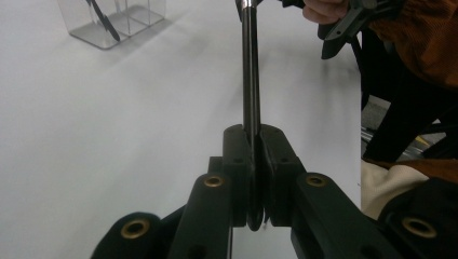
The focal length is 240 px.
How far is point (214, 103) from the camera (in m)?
0.258
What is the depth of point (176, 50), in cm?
30.9
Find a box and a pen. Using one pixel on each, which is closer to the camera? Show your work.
Box: at (116, 21), depth ≈ 27.0 cm
Pen: at (250, 69), depth ≈ 10.9 cm
Comparison: 10.9 < 27.0
Answer: pen
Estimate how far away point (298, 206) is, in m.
0.070
